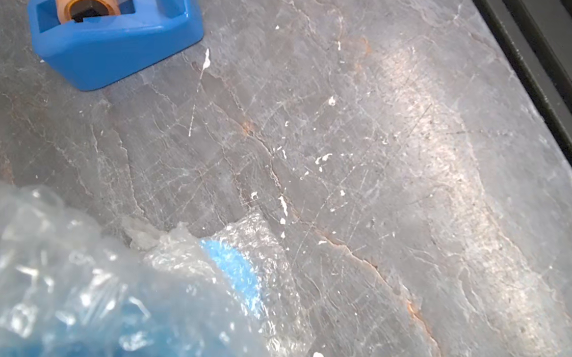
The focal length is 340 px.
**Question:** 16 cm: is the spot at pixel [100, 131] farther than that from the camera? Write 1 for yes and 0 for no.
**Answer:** 1

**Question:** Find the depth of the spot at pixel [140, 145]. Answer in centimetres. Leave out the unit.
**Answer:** 25.9

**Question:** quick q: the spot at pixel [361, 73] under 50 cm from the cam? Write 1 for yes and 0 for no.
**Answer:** 1

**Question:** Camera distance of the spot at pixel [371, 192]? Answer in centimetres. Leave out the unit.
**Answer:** 23.4

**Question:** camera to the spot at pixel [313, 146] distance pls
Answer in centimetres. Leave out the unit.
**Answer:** 24.3

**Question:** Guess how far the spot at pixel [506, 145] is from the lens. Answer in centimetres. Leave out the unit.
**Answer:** 22.9

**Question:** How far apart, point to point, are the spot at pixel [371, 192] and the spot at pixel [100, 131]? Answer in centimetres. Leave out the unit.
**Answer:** 21.2

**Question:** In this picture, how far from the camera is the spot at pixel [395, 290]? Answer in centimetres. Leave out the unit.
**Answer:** 22.3

